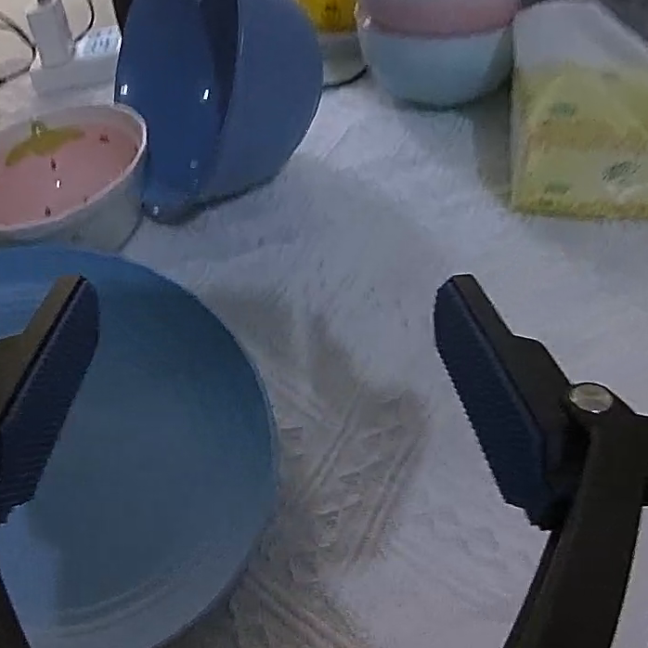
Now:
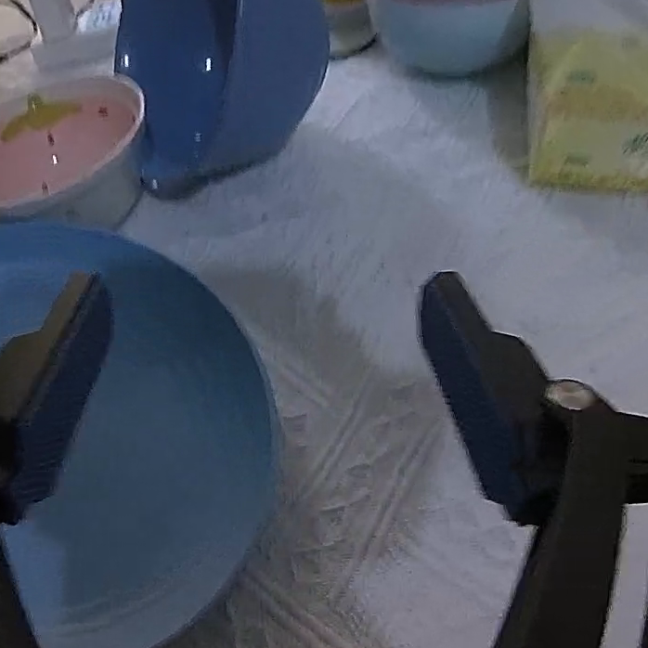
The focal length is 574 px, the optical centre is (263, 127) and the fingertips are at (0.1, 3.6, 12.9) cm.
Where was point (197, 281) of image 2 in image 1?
[196, 302]
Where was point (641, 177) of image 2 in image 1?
[618, 203]
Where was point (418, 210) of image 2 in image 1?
[405, 235]
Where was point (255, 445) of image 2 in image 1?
[255, 445]
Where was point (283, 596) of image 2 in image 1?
[282, 595]
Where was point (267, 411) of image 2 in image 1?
[266, 423]
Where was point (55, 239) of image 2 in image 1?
[59, 260]
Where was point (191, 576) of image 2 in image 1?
[192, 576]
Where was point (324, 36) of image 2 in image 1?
[318, 67]
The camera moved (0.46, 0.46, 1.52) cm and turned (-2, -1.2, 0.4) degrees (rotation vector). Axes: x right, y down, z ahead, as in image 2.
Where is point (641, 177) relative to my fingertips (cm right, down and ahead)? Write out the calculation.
Same point in image 1: (618, 203)
Lens distortion: too large to triangulate
Depth by eye ≈ 24.0 cm
Right of the camera ≈ 18.8 cm
Down from the camera ≈ 2.5 cm
From the fingertips = (right, down, depth) - fingertips = (18.8, 2.5, 24.0) - (0.1, 3.6, 12.9) = (18.7, -1.1, 11.1) cm
If I closed now, would that point be between the fingertips? no
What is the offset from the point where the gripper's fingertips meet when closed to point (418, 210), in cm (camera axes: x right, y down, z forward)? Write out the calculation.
Same point in image 1: (405, 235)
Lens distortion: small
Corrected for the turn = (405, 235) rotated by (2, 1.2, -0.4) degrees = (418, 214)
Parallax in y = 214 - 210 = 4 px, too small to triangulate
Depth by eye ≈ 27.2 cm
Right of the camera ≈ 7.6 cm
Down from the camera ≈ 4.1 cm
From the fingertips = (right, down, depth) - fingertips = (7.6, 4.1, 27.2) - (0.1, 3.6, 12.9) = (7.5, 0.5, 14.3) cm
If I closed now, would that point be between the fingertips? no
